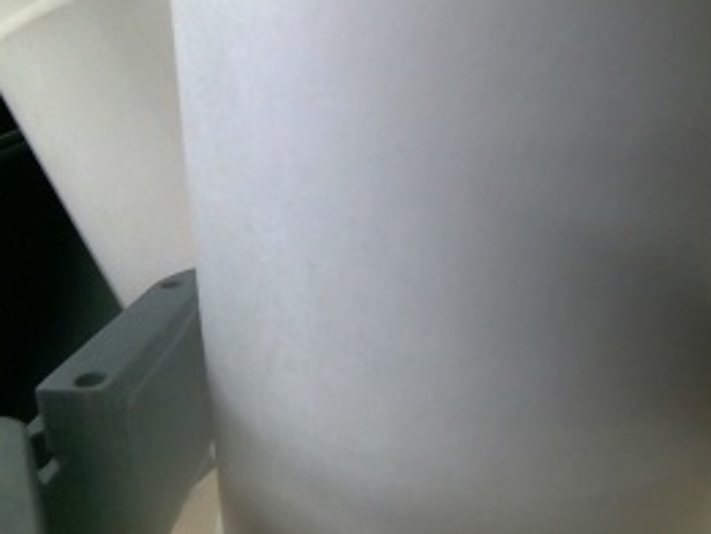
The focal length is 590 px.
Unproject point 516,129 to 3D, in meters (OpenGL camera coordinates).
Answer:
(0.013, 0.011, -0.048)

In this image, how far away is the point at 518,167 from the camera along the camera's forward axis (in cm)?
4.9

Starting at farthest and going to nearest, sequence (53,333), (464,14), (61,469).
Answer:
(53,333), (61,469), (464,14)

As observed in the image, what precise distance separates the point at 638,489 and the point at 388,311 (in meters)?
0.033

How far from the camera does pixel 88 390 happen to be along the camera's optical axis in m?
0.064

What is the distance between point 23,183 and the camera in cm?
117.9

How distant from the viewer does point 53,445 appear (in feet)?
0.219

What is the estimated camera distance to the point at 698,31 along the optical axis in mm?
48

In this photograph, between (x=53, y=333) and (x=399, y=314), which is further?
(x=53, y=333)

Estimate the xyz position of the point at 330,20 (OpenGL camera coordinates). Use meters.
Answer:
(-0.002, 0.021, -0.049)

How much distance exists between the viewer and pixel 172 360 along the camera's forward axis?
0.251 feet

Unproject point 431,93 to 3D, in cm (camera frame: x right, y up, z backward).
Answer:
(0.6, 1.4, -4.8)

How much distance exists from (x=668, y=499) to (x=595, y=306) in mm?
26

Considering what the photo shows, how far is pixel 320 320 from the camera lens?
0.057 meters

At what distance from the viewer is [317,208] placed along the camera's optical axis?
5.5 cm

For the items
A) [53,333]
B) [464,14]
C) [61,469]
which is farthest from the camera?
[53,333]

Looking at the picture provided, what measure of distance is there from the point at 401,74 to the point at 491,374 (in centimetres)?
2.8

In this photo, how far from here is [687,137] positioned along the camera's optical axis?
0.051 metres

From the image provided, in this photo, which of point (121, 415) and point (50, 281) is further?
point (50, 281)

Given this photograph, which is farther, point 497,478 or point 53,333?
point 53,333

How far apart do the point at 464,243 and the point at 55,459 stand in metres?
0.050

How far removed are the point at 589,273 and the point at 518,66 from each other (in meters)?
0.019
